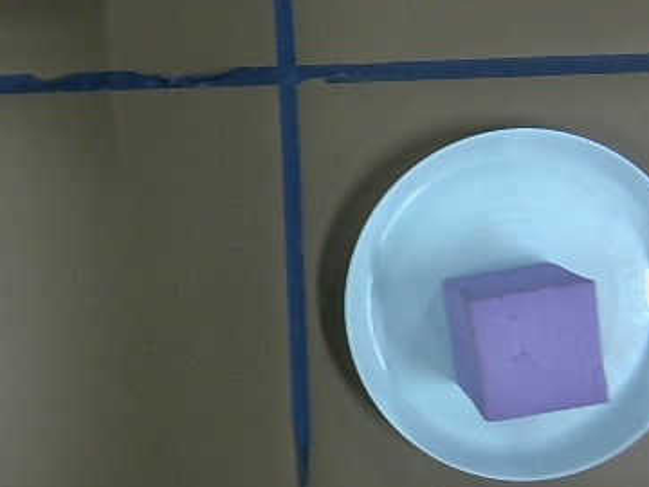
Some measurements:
[request] How far away from the viewer does the pale blue plate at pixel 417,258 sit? Answer in a sentence.
[reply] The z-distance from the camera to the pale blue plate at pixel 417,258 is 0.455 metres.
[request] Distance between the pale blue plate at pixel 417,258 and the purple block at pixel 523,339 please
Answer in a sentence.
[reply] The straight-line distance between the pale blue plate at pixel 417,258 and the purple block at pixel 523,339 is 0.076 metres.
[request] At what distance from the camera does point 599,341 appear? Answer in a sentence.
[reply] Point 599,341 sits 0.411 metres from the camera.
[request] Using depth, how far is point 229,83 from point 599,341? Answer in a sentence.
[reply] As the crow flies, point 229,83 to point 599,341 is 0.230 metres.
